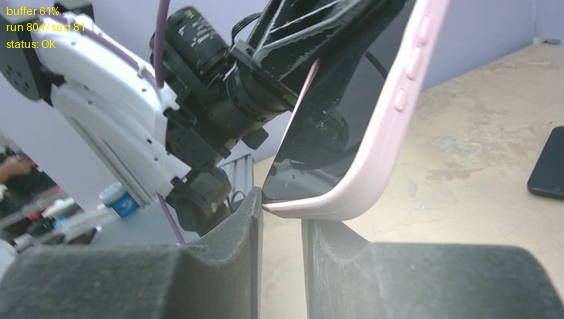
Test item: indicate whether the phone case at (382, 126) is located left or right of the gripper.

right

